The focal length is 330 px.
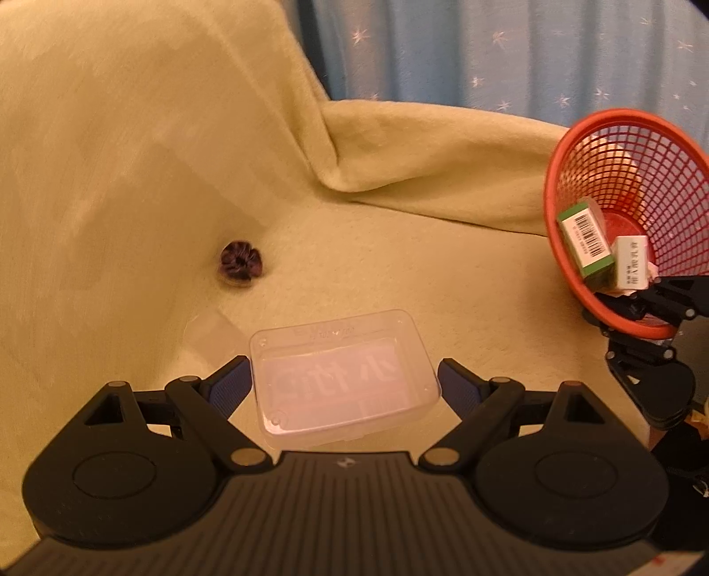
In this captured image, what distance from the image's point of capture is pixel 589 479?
44 millimetres

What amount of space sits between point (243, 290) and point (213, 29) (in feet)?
1.112

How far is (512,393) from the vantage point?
0.275 feet

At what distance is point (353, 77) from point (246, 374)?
60.8 cm

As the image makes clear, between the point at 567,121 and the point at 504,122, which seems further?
the point at 567,121

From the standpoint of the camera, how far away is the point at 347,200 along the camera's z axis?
58.9 centimetres

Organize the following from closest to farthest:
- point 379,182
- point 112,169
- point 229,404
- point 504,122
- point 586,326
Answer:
point 229,404
point 112,169
point 586,326
point 504,122
point 379,182

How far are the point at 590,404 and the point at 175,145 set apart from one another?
37.4 cm

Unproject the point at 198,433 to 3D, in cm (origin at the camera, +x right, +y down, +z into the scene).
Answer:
(-3.5, 3.7, 6.7)

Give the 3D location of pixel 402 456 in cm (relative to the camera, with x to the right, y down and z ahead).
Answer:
(1.2, 3.7, 6.1)

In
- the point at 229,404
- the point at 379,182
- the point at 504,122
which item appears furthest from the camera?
the point at 379,182

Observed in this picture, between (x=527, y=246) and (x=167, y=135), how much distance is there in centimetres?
49.8

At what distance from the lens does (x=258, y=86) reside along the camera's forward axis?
38.3 cm

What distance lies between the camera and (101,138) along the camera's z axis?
0.208 m

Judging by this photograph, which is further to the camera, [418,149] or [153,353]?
[418,149]

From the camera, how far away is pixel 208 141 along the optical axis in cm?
33.5

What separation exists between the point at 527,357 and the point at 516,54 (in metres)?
0.483

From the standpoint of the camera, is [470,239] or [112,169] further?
[470,239]

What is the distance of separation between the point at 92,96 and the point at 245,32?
236 millimetres

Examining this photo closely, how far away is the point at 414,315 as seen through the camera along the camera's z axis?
1.207 ft

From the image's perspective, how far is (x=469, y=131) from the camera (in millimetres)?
422

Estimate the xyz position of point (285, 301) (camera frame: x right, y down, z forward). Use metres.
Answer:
(-0.073, 0.026, 0.400)

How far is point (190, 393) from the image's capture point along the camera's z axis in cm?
8.4
